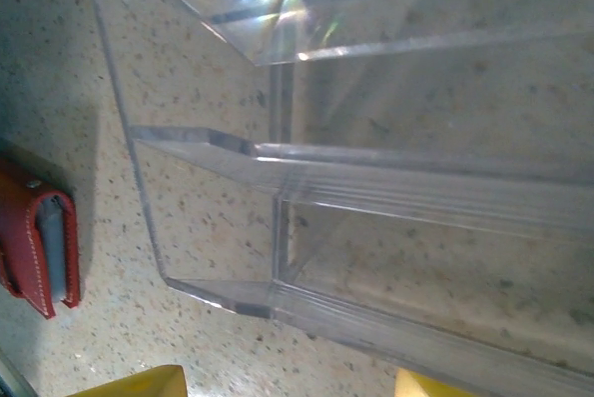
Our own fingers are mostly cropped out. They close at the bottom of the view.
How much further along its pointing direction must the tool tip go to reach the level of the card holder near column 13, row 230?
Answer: 11.7 cm
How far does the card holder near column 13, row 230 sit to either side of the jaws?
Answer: Left by 14.6 cm
